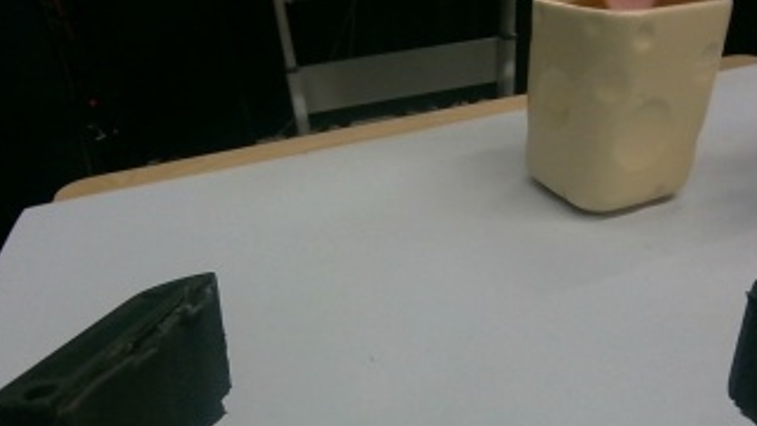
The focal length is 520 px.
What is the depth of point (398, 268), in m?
0.275
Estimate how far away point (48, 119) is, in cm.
113.5
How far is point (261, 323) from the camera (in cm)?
24.3
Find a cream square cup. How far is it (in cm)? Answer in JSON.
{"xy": [623, 65], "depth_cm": 25.1}
